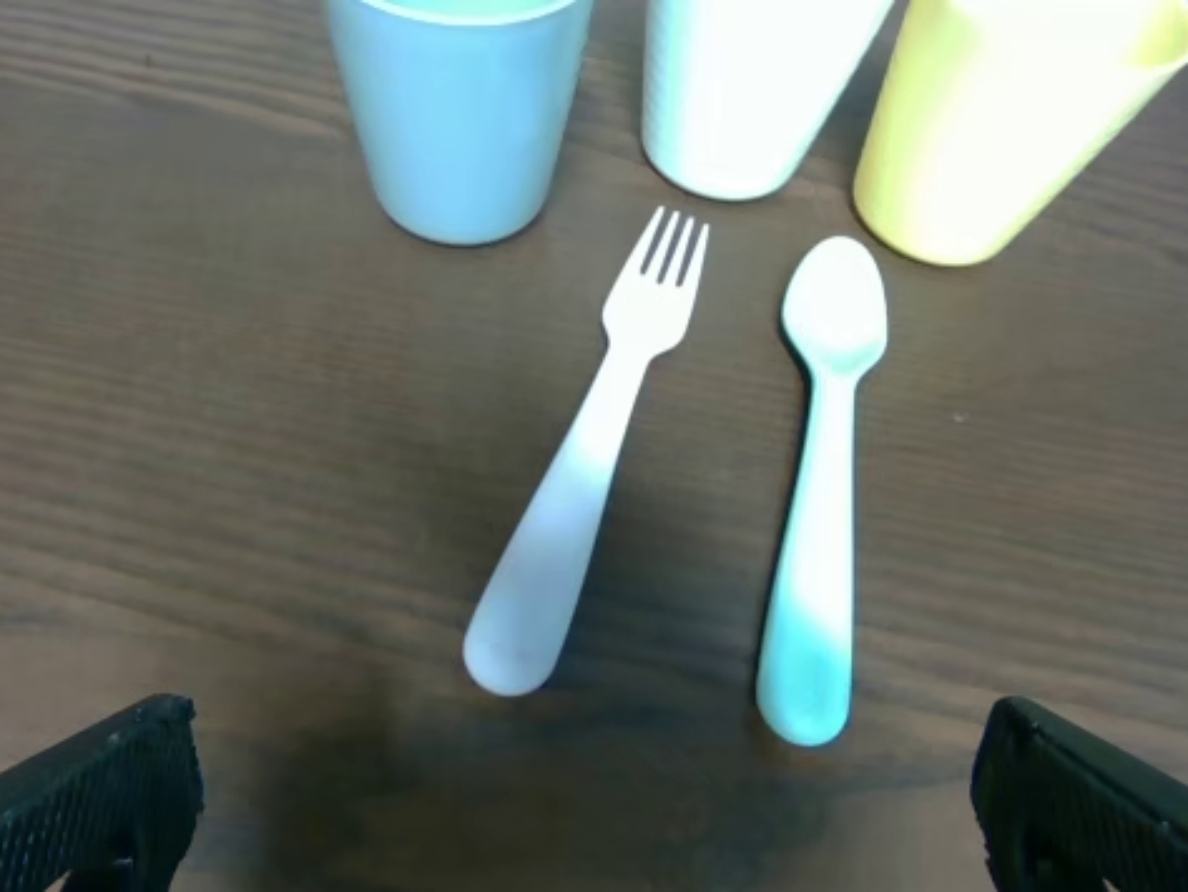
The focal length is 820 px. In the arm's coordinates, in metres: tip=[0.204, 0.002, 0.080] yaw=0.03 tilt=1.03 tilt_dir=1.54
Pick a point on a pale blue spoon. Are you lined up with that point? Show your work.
Pale blue spoon: at (817, 478)
Where the gripper would land if lowered straight down: (521, 849)
Offset right in the image ≈ 0.077 m
Offset up in the image ≈ 0.094 m
Image right, in the arm's axes = (cos(yaw), sin(yaw)) = (cos(0.03), sin(0.03)) = (1.000, 0.030)
Image up, in the arm's axes = (-sin(yaw), cos(yaw)) = (-0.030, 1.000)
Move = offset right * image right + offset up * image up = 0.077 * (1.000, 0.030) + 0.094 * (-0.030, 1.000) = (0.074, 0.096) m
New position = tip + move = (0.204, 0.002) + (0.074, 0.096) = (0.278, 0.098) m
Distance to move = sqrt(0.074^2 + 0.096^2) = 0.121 m
Lined up (within 0.02 m)? 0.121 >= 0.02, so no
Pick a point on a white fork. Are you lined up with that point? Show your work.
White fork: at (583, 478)
Where the gripper would land if lowered straight down: (521, 849)
Offset right in the image ≈ 0.013 m
Offset up in the image ≈ 0.090 m
Image right, in the arm's axes = (cos(yaw), sin(yaw)) = (cos(0.03), sin(0.03)) = (1.000, 0.030)
Image up, in the arm's axes = (-sin(yaw), cos(yaw)) = (-0.030, 1.000)
Move = offset right * image right + offset up * image up = 0.013 * (1.000, 0.030) + 0.090 * (-0.030, 1.000) = (0.010, 0.090) m
New position = tip + move = (0.204, 0.002) + (0.010, 0.090) = (0.214, 0.092) m
Distance to move = sqrt(0.010^2 + 0.090^2) = 0.091 m
Lined up (within 0.02 m)? 0.091 >= 0.02, so no
